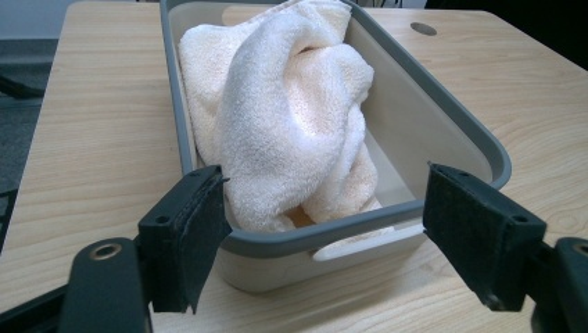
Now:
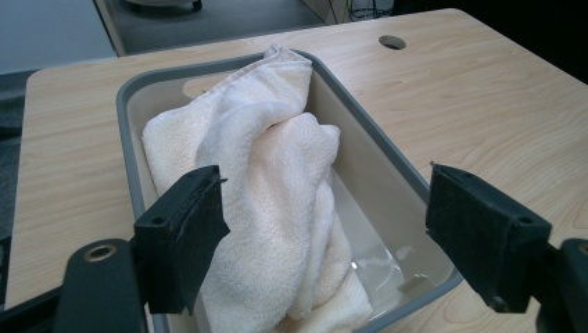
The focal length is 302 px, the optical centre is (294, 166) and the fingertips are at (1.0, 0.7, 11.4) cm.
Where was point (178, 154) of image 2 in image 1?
[212, 64]
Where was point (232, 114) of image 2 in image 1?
[270, 29]
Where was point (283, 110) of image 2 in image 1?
[322, 33]
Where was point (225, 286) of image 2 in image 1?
[256, 153]
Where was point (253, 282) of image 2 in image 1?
[287, 151]
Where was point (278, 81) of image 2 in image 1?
[317, 17]
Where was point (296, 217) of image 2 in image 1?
[331, 114]
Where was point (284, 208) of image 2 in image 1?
[319, 109]
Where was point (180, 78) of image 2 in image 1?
[222, 2]
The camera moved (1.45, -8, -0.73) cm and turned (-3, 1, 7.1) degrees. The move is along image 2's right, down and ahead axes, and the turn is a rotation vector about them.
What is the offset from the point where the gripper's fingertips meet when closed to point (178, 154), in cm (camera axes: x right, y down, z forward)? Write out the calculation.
In image 1: (212, 64)
Lens distortion: small
Corrected for the turn = (212, 64) rotated by (3, -1, -7.1) degrees = (191, 57)
Parallax in y = 57 − 154 = -97 px
Pixels from centre = 57 − 166 = -109 px
Depth = (focal length × move down − pixels from centre × move ahead) / parallax = (302 × (-8) − (-109) × (-0.73)) / (-97) = (-2416 − 79.57) / (-97) = -2495.57 / (-97) = 25.7 cm
Right of the camera = (x − centre x) × depth / focal length = (178 − 294) × 25.7 / 302 = -9.9 cm
Down from the camera = (y − centre y) × depth / focal length = (154 − 166) × 25.7 / 302 = -1.0 cm
From the fingertips = (right, down, depth) − fingertips = (-9.9, -1.0, 25.7) − (1.0, 0.7, 11.4) = (-10.9, -1.7, 14.3) cm
Between the fingers? no
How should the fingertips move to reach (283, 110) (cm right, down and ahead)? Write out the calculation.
In image 1: (322, 33)
Lens distortion: small
Corrected for the turn = (322, 33) rotated by (3, -1, -7.1) degrees = (299, 12)
Parallax in y = 12 − 110 = -98 px
Pixels from centre = 12 − 166 = -154 px
Depth = (focal length × move down − pixels from centre × move ahead) / parallax = (302 × (-8) − (-154) × (-0.73)) / (-98) = (-2416 − 112.42) / (-98) = -2528.42 / (-98) = 25.8 cm
Right of the camera = (x − centre x) × depth / focal length = (283 − 294) × 25.8 / 302 = -0.9 cm
Down from the camera = (y − centre y) × depth / focal length = (110 − 166) × 25.8 / 302 = -4.8 cm
From the fingertips = (right, down, depth) − fingertips = (-0.9, -4.8, 25.8) − (1.0, 0.7, 11.4) = (-1.9, -5.5, 14.4) cm
Between the fingers? no
